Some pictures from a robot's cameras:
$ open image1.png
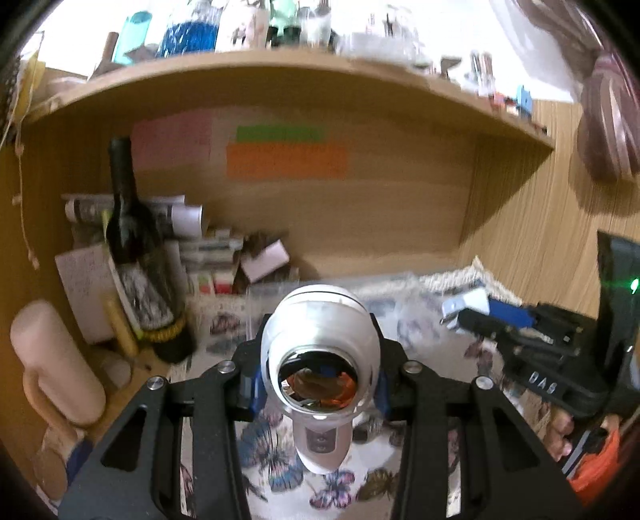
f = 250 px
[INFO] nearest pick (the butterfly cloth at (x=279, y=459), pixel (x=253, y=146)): The butterfly cloth at (x=279, y=459)
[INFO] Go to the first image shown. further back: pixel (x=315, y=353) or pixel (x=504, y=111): Pixel (x=504, y=111)
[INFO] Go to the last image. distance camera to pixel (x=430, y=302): 0.430 meters
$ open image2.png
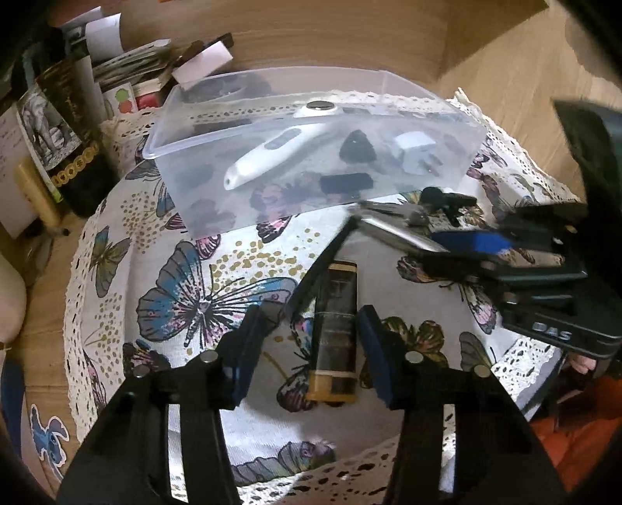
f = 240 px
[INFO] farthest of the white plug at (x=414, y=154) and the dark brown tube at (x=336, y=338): The white plug
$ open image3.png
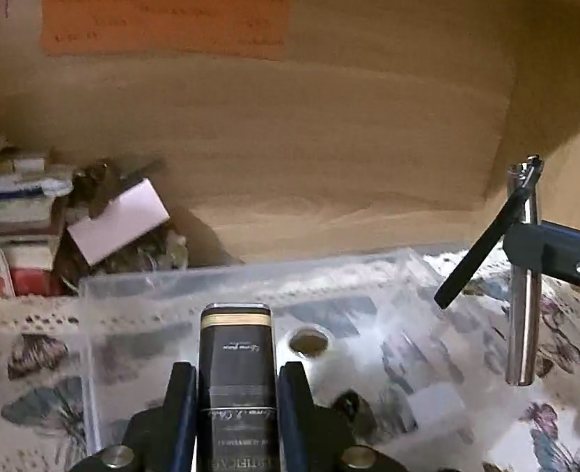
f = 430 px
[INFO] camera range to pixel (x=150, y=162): 0.356 meters
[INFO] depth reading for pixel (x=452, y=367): 0.337 meters
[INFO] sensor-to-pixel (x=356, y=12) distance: 0.360 meters
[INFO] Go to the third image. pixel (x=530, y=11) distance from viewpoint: 0.421 meters
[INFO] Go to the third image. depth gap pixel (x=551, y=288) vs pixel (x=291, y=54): 0.078 meters
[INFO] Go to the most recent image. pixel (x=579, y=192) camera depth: 0.403 meters
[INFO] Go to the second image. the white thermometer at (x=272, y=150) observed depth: 0.115 meters
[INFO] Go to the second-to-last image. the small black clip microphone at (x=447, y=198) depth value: 0.169 meters
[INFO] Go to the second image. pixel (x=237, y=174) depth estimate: 0.119 meters
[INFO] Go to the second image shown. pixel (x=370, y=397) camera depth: 0.100 meters
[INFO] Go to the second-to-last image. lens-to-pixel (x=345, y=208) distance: 0.175 meters
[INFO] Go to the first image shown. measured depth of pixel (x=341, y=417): 0.078 meters
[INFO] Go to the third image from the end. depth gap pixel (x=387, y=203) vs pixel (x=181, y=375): 0.209 meters
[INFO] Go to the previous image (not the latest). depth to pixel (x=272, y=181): 0.134 meters
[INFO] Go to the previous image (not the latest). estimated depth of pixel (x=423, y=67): 0.345 meters
